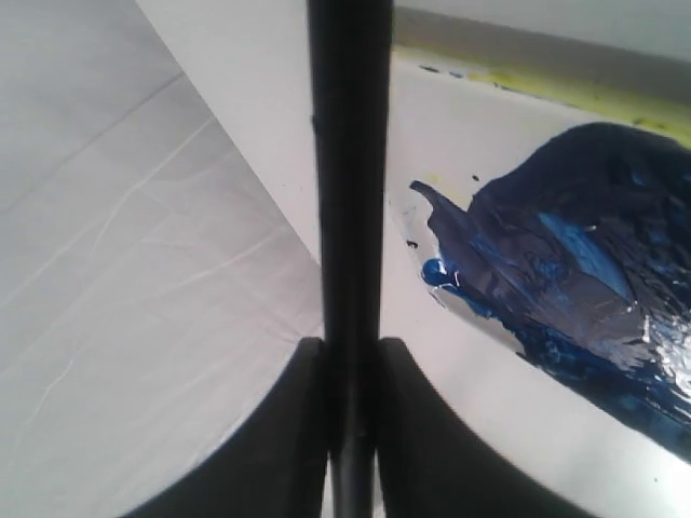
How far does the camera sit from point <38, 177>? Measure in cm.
Around 43.6 centimeters.
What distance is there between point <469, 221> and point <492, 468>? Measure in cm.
About 18.3 centimeters.
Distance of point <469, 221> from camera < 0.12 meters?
No
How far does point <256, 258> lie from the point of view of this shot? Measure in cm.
Depth: 60.8 centimeters.
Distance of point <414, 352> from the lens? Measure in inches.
Roughly 21.4 inches from the viewpoint.
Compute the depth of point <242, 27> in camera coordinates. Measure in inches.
It's 11.1 inches away.
